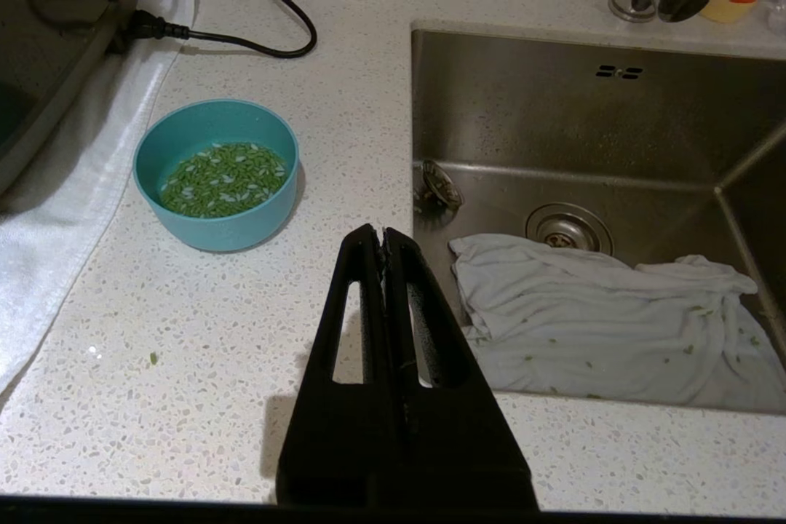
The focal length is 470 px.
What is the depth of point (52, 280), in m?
0.331
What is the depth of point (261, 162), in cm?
36.5
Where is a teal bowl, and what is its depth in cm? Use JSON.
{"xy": [217, 175], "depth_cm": 36.1}
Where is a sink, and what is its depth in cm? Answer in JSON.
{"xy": [595, 132], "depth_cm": 59.0}
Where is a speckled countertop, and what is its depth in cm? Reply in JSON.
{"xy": [196, 378], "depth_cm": 30.3}
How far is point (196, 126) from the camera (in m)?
0.357
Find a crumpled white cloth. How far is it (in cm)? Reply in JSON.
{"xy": [602, 320], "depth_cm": 55.7}
